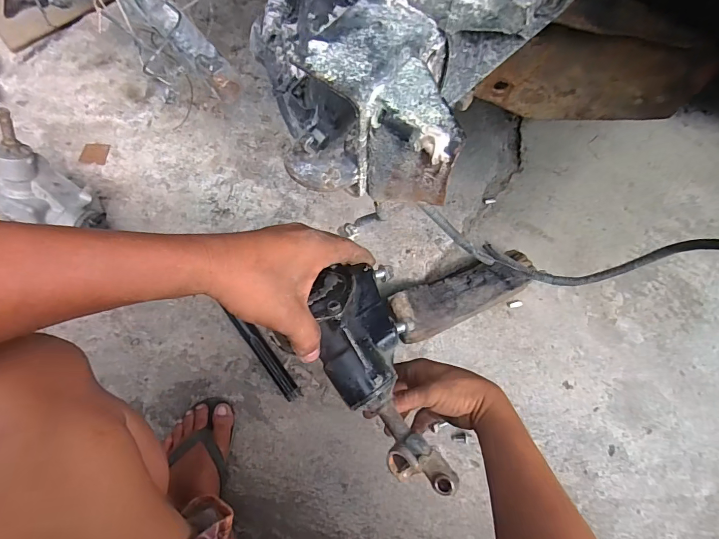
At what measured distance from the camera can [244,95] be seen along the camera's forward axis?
854mm

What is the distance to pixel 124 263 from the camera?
0.757ft

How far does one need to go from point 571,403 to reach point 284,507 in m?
0.504

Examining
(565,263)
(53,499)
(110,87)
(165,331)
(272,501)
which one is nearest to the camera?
(53,499)

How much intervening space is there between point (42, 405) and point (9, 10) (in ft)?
4.110

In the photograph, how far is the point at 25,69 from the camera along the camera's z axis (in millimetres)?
880

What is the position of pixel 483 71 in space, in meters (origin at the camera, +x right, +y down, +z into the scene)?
(0.096, -0.153, 0.308)

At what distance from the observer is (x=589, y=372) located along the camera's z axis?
694 mm

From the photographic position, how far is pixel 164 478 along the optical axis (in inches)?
14.29

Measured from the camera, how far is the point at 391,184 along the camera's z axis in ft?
1.010

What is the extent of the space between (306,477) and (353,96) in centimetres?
57.9

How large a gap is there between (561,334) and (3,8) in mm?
1522

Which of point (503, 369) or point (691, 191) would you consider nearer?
point (503, 369)

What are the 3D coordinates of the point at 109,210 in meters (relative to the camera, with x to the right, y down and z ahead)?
(-0.477, -0.113, 0.730)

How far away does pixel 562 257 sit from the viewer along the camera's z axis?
78.3 cm

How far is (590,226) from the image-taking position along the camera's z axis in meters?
0.810

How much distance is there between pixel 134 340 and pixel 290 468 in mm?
353

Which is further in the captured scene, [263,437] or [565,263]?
[565,263]

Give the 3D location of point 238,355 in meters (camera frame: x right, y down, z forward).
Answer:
(-0.216, 0.152, 0.682)

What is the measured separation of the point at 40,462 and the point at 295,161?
0.869ft

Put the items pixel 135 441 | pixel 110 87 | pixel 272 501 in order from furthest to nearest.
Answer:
pixel 110 87, pixel 272 501, pixel 135 441

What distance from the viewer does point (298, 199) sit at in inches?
30.61

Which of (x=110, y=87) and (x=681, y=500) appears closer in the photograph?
(x=681, y=500)
